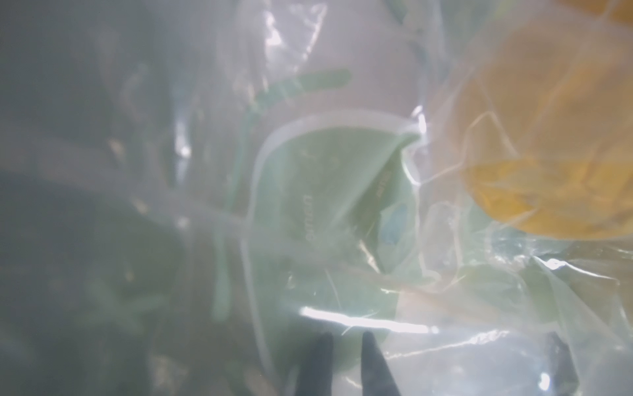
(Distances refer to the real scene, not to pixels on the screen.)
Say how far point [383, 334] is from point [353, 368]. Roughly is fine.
Approx. 3 centimetres.
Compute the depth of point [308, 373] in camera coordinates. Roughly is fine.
Approx. 7 centimetres.
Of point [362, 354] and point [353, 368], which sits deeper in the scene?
Point [353, 368].
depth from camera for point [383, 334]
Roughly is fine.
Approx. 9 centimetres.
